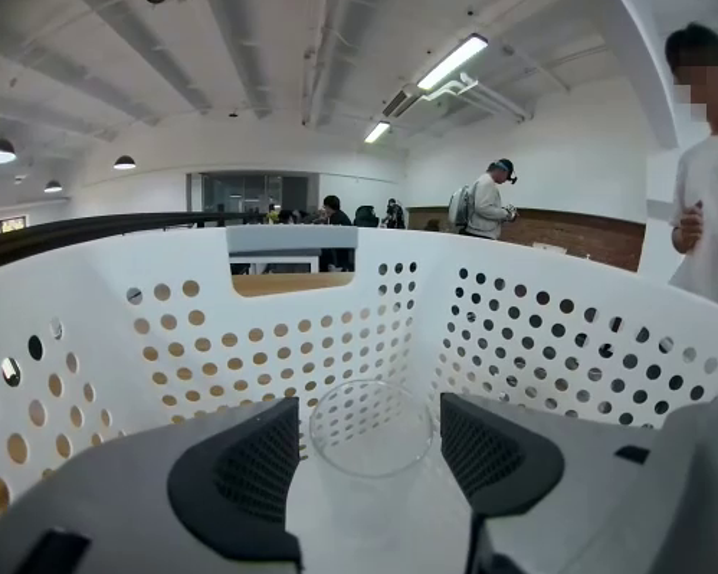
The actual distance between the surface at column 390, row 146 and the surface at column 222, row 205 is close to 515 cm.
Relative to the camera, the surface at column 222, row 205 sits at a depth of 553 cm.
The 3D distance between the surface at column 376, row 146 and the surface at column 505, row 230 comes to 456 cm.
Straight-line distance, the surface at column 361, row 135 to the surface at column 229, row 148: 363 cm.
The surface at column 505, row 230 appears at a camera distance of 296 cm.
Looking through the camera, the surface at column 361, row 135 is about 543 cm away.
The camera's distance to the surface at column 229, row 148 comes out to 483 cm.
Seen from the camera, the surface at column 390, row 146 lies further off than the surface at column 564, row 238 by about 366 cm.
